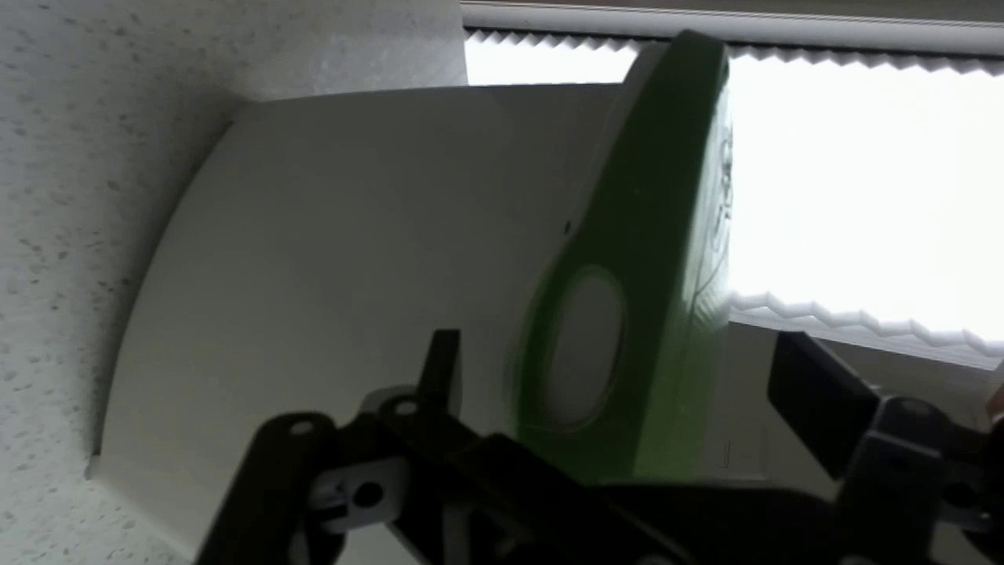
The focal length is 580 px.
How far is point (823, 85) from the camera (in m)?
1.17
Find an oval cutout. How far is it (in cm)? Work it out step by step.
Position in the image: (591, 326)
Endpoints: (567, 426), (604, 277)
Span in pixels = √((604 − 567)² + (426 − 277)²) = 154 px
Actual span ≈ 4.2 cm
Distance from the camera = focal length × actual span ÷ span in pixels = 580 × 4.2 ÷ 154 = 15.8 cm
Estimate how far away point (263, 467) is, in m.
0.10
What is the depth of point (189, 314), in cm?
22.3
